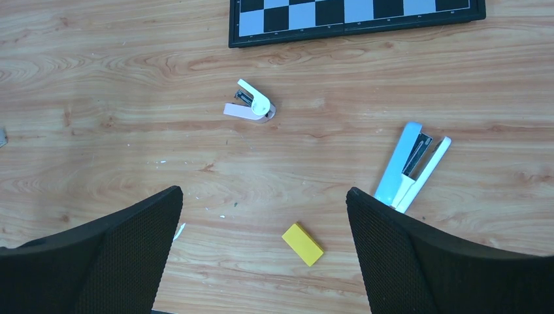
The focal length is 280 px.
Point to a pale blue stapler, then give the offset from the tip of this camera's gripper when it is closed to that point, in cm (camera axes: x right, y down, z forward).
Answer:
(411, 167), offset (16.1, -0.6, 16.7)

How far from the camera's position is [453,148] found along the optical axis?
32.9 cm

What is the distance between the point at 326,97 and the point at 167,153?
24.6 cm

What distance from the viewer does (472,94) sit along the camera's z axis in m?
0.331

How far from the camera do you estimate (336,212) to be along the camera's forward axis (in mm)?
352

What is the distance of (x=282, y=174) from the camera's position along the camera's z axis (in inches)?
14.75

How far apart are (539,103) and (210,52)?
423 millimetres

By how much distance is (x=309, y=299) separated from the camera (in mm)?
347

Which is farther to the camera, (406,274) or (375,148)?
(375,148)

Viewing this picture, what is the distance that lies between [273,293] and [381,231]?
0.983 ft

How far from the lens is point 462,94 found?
1.096 ft

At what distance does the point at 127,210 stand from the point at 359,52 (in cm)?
35.1

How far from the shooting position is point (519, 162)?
12.26 inches

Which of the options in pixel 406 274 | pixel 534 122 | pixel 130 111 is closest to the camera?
pixel 406 274

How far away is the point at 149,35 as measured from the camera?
1.499ft

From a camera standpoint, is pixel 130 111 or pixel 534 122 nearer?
pixel 534 122

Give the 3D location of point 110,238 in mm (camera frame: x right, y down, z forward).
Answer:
(-50, 25, 85)

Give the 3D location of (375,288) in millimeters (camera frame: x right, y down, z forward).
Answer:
(39, 51, 108)
